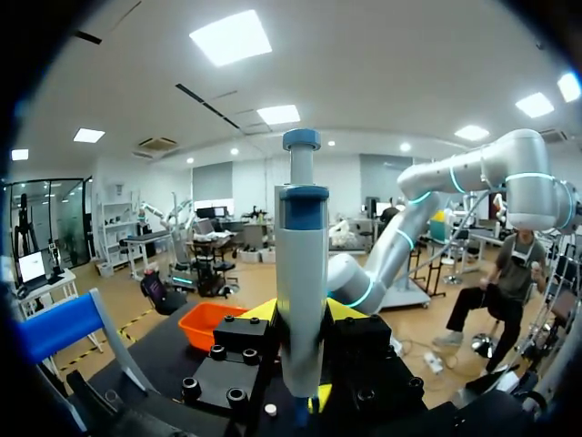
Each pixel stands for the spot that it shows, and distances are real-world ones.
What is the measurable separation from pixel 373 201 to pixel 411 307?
11.330 ft

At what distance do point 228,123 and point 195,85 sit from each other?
4.436 feet

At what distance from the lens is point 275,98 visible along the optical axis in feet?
7.35

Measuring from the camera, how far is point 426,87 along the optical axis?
153.9 cm

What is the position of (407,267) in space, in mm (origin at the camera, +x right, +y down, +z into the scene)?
(1330, 488, 2101)

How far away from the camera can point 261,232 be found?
394.0 centimetres

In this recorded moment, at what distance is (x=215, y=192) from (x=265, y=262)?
312.1 cm

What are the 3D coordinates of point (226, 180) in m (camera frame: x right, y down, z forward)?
(-2.189, -1.402, 5.354)

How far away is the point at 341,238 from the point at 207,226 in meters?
1.84

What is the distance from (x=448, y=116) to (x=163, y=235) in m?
5.22

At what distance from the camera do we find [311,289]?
8.4cm

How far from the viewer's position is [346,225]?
2.33 meters

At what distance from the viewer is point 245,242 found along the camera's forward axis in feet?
14.28

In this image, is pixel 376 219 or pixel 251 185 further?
pixel 251 185

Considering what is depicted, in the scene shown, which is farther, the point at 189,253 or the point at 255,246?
the point at 255,246

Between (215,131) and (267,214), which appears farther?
(267,214)

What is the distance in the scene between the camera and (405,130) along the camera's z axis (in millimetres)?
3109

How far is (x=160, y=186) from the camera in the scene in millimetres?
4374

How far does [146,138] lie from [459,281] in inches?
237.26

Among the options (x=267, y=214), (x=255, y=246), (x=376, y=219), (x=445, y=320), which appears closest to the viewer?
(x=445, y=320)

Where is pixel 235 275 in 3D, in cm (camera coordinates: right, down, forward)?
(-109.5, 79.8, 305.0)

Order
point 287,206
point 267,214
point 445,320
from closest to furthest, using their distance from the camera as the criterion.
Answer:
1. point 287,206
2. point 445,320
3. point 267,214

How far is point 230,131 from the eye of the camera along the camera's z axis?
3271 millimetres
